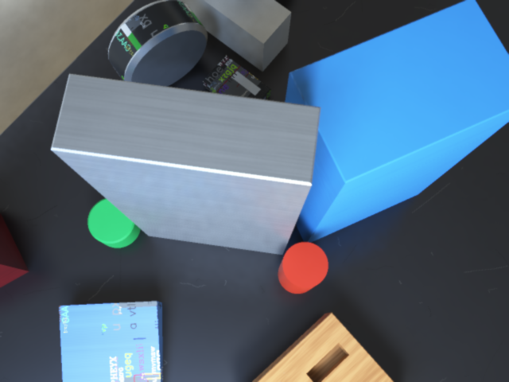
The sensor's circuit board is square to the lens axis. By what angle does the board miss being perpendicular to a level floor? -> 76°.
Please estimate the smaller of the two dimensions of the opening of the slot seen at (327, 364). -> 0.5 inches.
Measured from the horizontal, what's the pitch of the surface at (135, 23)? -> 14°.
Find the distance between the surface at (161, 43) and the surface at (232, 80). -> 3.4 inches.
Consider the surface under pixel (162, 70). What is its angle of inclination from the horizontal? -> 90°.
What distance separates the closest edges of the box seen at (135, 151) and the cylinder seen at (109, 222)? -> 0.3 inches.
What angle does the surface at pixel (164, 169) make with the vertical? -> 0°.
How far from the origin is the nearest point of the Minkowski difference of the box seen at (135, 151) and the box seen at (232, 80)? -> 3.2 inches.
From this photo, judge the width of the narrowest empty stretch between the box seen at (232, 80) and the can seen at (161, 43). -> 0.6 inches.
